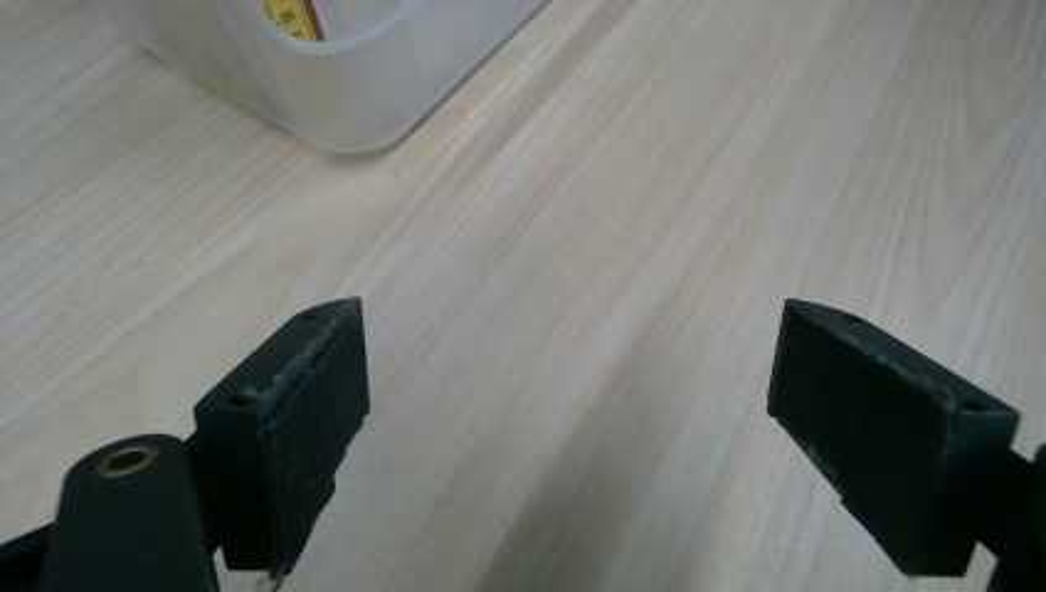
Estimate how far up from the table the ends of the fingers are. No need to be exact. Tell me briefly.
The drop is 40 millimeters.
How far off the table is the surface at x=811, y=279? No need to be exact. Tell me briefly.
Its height is 0 millimeters.
